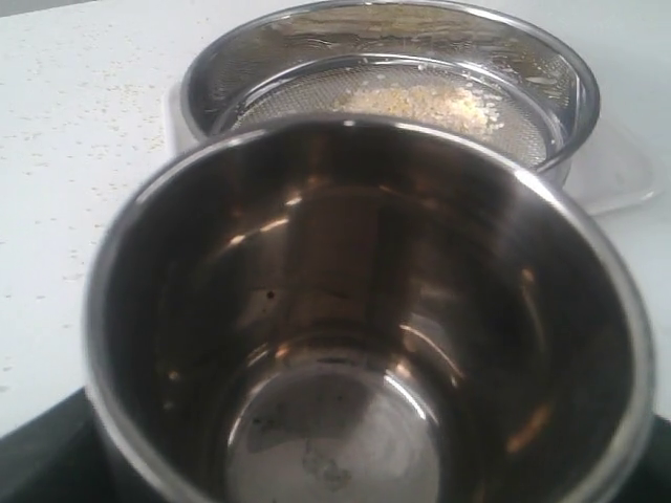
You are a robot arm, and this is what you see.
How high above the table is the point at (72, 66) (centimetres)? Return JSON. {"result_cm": 0.0}
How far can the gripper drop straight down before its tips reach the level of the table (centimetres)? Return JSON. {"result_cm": 8.2}
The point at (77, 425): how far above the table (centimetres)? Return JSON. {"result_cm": 12.3}
